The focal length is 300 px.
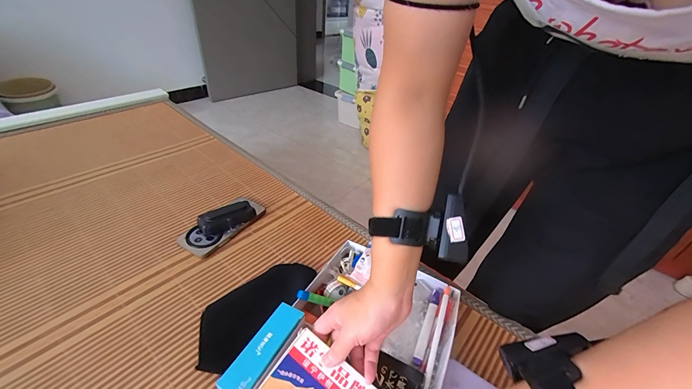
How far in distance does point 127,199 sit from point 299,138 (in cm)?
142.0

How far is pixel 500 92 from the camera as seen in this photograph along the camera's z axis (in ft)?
1.187

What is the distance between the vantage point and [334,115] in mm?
2205

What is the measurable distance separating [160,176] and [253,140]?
124.6 cm

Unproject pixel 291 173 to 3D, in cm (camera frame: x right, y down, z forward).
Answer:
(-32.4, -12.7, 178.6)

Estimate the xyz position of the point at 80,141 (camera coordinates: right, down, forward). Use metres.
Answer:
(-0.923, -0.186, 1.048)

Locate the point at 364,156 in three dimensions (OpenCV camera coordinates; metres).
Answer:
(0.118, -0.241, 1.893)

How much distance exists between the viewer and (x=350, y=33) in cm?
186.0

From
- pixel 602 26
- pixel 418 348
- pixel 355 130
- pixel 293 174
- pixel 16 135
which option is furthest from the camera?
pixel 355 130

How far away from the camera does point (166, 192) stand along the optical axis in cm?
73.9

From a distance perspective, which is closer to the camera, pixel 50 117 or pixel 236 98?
pixel 50 117

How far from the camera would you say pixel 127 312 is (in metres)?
0.476

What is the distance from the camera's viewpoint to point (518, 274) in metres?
0.471

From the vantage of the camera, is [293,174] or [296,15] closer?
[293,174]

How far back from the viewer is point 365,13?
1442 millimetres

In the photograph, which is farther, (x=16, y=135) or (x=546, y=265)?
(x=16, y=135)

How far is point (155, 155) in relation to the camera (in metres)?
0.886

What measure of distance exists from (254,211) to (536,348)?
1.756ft

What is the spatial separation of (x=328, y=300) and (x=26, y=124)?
1.269 metres

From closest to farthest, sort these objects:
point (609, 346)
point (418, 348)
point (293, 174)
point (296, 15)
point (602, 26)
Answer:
point (602, 26) < point (609, 346) < point (418, 348) < point (293, 174) < point (296, 15)

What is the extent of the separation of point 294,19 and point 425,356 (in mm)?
2581

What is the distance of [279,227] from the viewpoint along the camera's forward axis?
0.652 m

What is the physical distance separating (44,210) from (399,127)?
2.719 feet
